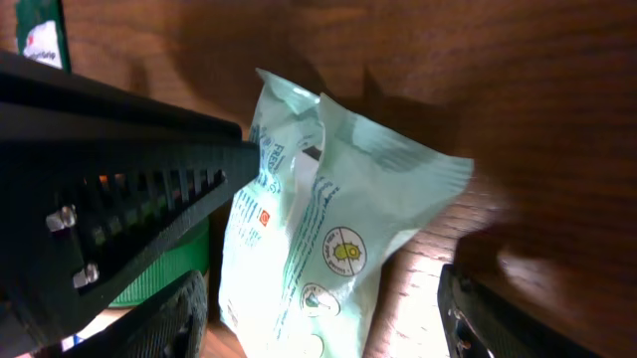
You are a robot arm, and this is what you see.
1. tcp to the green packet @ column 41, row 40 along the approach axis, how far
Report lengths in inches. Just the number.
9.0
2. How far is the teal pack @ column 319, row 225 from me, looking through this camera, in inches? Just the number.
4.0
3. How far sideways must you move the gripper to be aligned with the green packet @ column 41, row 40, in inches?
9.4 left
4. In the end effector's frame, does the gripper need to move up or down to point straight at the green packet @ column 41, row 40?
up
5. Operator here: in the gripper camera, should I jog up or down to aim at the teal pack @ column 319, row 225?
up
